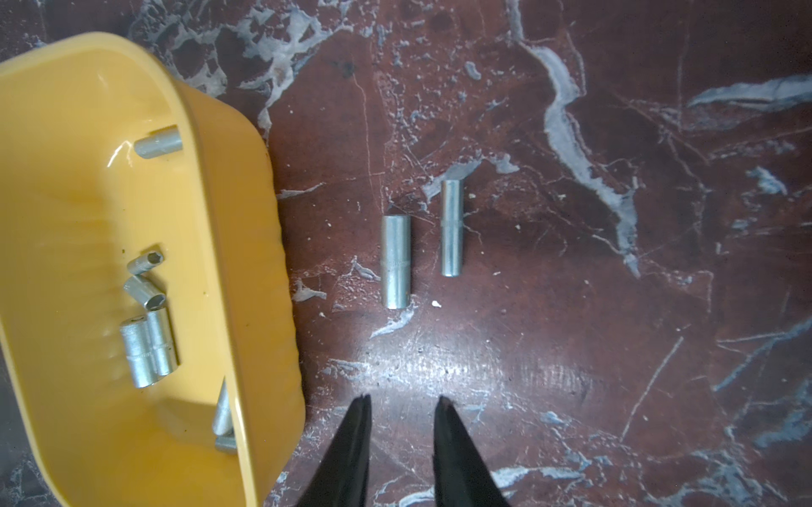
Q: Suppose a coordinate system puts the long socket at 396,226 at a lower x than the slim socket at 133,330. Toward which image side, left or right, does x increase?
A: Left
Q: In standard pixel coordinates, does the long socket at 396,226 have a smaller x-coordinate than the slim socket at 133,330?
A: No
